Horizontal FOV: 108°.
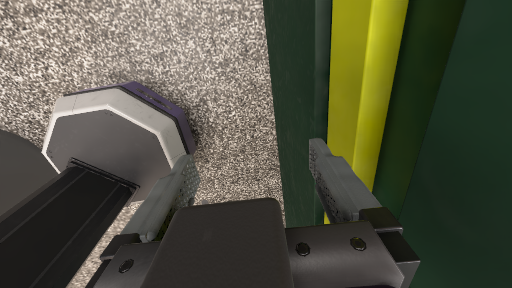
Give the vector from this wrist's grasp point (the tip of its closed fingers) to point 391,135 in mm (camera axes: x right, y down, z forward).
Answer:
(119, -21, 3)

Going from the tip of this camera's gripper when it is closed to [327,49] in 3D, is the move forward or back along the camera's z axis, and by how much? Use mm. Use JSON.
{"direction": "forward", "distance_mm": 83}

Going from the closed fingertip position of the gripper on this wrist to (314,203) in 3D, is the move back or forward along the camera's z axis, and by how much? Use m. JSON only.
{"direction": "forward", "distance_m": 0.211}

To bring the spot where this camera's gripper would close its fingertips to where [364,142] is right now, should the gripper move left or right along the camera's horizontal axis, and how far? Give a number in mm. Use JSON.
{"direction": "right", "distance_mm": 101}

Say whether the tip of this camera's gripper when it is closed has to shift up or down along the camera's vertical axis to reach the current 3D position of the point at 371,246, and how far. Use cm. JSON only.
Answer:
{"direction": "down", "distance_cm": 1.8}

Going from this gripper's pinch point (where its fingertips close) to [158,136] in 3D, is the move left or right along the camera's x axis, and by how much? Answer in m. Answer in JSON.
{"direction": "left", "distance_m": 0.343}

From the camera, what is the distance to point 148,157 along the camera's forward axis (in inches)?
27.63

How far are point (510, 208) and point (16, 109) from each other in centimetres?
137.1

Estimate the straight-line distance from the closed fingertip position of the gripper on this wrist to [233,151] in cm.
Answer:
85.7

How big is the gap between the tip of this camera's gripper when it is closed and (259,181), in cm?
98.0

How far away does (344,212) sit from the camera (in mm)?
85

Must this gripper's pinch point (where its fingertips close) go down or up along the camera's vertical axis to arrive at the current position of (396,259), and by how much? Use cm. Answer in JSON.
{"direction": "down", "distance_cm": 2.6}

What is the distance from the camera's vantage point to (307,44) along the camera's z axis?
26.3cm

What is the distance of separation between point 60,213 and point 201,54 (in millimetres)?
706

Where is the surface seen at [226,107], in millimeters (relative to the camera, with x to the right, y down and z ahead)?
(-140, -174, 893)

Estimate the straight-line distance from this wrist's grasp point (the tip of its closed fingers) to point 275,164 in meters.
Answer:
0.924

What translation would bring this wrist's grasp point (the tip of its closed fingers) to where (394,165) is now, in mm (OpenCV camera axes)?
(124, 5, 5)

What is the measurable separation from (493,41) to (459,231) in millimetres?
80

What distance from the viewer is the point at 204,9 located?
71.2 cm

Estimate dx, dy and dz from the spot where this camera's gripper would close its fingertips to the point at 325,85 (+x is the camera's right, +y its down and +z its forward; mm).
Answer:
(101, -96, 105)
